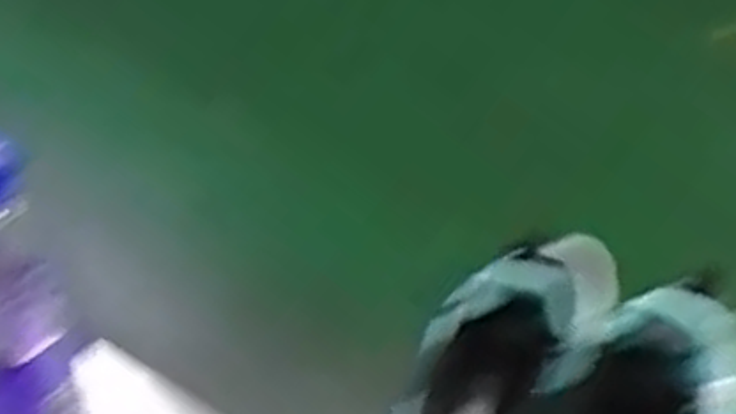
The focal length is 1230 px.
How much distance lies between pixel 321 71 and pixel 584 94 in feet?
0.714

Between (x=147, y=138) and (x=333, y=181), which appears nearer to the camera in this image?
(x=147, y=138)

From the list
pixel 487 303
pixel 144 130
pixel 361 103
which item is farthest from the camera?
pixel 361 103

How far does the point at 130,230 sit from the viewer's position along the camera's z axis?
2.665 ft

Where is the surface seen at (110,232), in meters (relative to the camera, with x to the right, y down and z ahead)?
(-0.171, 0.017, 0.802)

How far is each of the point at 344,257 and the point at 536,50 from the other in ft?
0.702

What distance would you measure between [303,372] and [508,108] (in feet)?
0.828

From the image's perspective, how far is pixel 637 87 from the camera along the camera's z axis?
0.957 metres

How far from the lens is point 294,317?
914mm

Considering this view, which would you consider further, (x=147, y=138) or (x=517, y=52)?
(x=517, y=52)

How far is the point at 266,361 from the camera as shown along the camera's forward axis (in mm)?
910

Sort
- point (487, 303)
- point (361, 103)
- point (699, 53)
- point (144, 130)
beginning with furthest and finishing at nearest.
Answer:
point (699, 53)
point (361, 103)
point (144, 130)
point (487, 303)

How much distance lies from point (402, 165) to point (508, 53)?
11.6cm

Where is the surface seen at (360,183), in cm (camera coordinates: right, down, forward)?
(-0.6, -1.8, 90.8)

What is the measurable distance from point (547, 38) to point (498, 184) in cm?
11.7

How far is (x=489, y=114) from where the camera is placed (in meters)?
0.935

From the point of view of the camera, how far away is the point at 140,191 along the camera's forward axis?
2.659 ft

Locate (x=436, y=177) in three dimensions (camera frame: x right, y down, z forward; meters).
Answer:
(0.051, -0.022, 0.933)

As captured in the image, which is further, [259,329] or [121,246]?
[259,329]

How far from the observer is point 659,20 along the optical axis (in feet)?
3.202

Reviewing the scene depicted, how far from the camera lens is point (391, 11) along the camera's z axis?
88.3 cm

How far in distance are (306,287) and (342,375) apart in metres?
0.081

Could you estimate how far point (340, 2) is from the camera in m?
0.854
